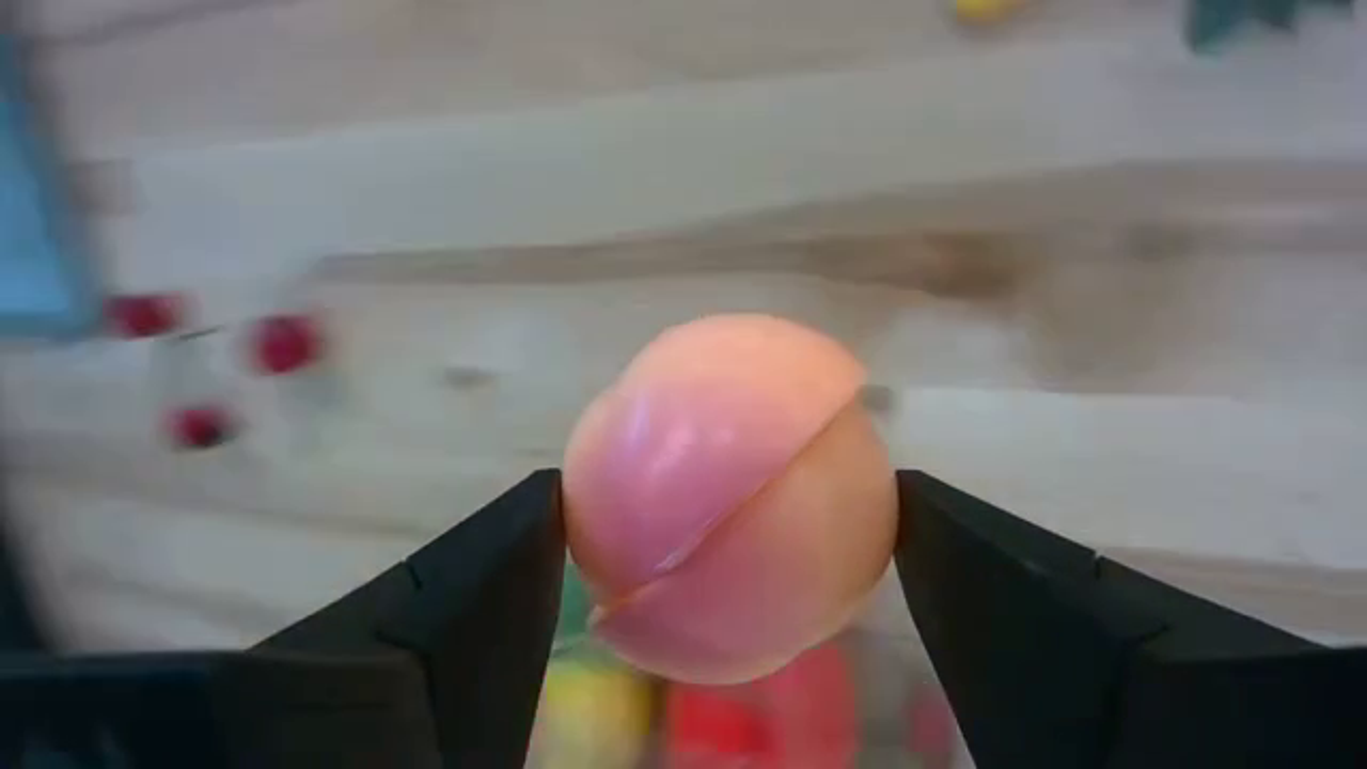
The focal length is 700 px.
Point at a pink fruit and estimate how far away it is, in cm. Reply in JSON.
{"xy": [733, 492], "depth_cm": 8.7}
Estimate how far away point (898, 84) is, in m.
0.18
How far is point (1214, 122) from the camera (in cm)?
15.8
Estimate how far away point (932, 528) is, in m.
0.09
